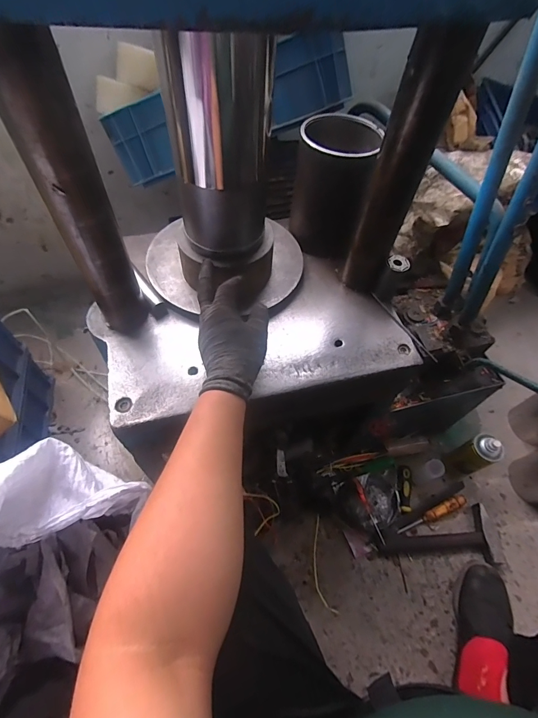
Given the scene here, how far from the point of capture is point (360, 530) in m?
0.793

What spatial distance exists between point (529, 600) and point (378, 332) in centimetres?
69.8

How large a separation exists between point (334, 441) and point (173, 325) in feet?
1.593

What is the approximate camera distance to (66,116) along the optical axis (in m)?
0.319

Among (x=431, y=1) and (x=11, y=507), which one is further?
(x=11, y=507)

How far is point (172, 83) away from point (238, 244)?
0.656ft

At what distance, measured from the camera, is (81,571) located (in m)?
0.452

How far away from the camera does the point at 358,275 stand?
586 millimetres

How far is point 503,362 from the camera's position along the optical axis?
114.6 centimetres

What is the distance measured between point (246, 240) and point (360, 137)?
0.270 metres

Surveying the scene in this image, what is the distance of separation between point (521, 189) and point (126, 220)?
96.2 cm

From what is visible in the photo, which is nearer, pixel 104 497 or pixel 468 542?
pixel 104 497

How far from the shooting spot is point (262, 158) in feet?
1.406

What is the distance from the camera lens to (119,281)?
0.481m

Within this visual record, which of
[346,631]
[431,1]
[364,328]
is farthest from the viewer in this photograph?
[346,631]

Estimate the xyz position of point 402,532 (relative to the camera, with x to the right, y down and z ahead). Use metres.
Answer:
(0.306, 0.397, 0.804)

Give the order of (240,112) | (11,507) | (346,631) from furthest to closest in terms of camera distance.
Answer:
1. (346,631)
2. (11,507)
3. (240,112)

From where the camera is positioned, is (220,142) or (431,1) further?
(220,142)

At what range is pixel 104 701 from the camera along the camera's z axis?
0.728ft

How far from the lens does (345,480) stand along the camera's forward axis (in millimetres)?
846

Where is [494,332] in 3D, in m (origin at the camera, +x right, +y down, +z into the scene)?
(0.748, -0.088, 1.163)

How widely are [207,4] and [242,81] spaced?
14.2 cm

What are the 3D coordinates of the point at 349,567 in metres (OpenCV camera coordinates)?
(0.174, 0.451, 0.759)
